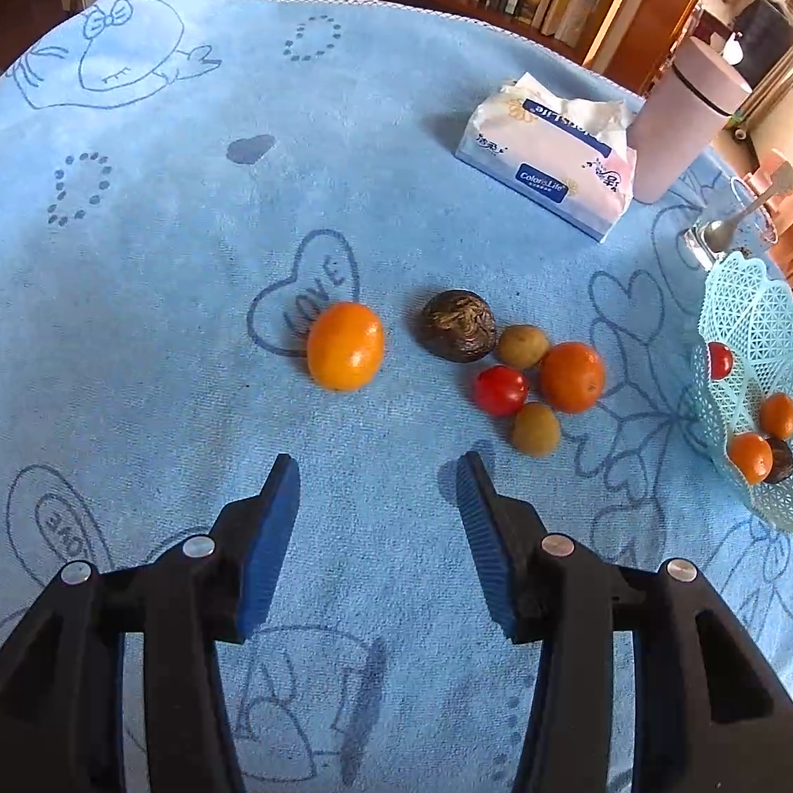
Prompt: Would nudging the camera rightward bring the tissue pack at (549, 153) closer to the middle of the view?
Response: yes

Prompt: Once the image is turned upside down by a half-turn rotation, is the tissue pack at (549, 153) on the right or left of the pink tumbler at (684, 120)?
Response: right

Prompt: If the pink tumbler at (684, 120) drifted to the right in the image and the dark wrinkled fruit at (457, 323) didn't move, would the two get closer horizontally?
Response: no

